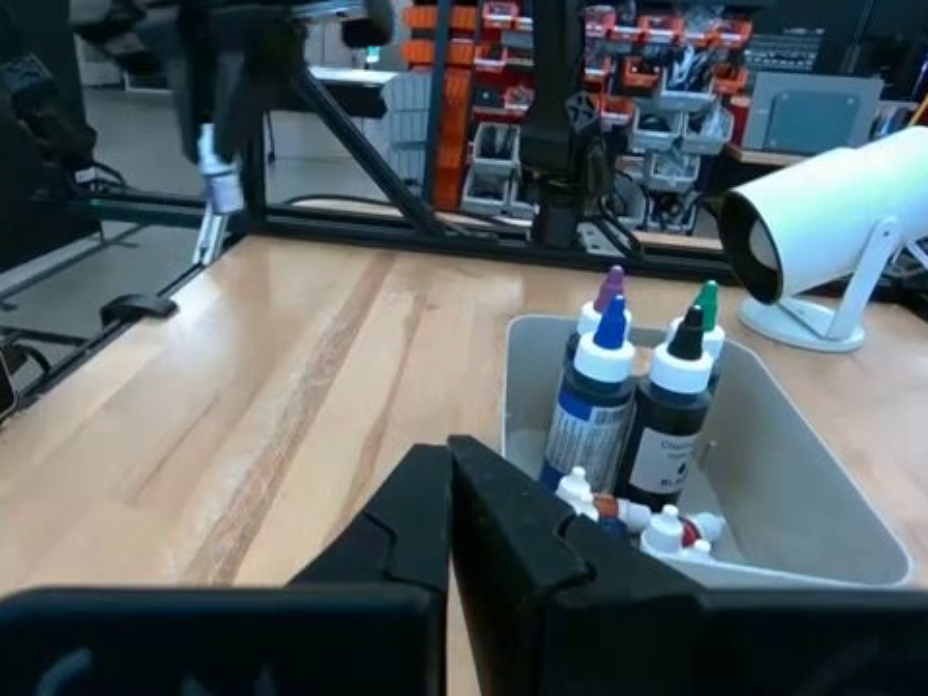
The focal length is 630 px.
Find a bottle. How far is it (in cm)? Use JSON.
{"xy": [673, 393], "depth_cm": 30.9}
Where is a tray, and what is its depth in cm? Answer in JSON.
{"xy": [811, 540], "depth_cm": 26.8}
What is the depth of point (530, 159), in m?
0.67
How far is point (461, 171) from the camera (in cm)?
250.0
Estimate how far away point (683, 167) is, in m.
2.05
